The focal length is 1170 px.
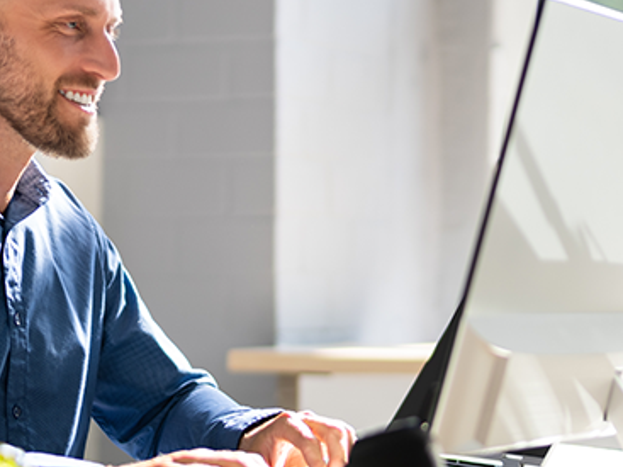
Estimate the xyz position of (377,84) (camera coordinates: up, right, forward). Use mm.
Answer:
(358, 158, 2830)

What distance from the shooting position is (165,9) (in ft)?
8.55

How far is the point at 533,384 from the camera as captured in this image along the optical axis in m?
0.93

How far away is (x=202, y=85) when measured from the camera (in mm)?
2573

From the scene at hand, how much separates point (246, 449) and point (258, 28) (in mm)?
1444

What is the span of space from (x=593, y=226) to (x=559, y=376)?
0.12 meters

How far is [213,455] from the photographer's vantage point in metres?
0.93

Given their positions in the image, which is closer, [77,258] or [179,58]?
[77,258]

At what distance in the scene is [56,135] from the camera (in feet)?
4.98

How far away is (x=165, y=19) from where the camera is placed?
260cm

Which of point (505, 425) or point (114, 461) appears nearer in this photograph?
point (505, 425)

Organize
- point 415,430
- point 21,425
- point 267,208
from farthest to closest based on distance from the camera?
point 267,208 > point 21,425 > point 415,430

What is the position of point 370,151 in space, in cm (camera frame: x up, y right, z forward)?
(19, 14, 279)

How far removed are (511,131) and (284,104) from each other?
169 centimetres

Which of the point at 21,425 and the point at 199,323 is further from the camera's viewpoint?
the point at 199,323

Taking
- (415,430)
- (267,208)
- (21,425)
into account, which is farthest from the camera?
(267,208)

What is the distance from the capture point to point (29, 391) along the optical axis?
1.39 meters

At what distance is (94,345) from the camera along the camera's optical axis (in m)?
1.50

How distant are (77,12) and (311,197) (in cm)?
119

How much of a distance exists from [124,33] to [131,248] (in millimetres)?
489

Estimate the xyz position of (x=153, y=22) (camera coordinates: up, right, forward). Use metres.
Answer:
(0.47, -0.35, 2.61)

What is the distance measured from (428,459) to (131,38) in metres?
1.99

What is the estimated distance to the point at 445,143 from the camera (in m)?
3.05
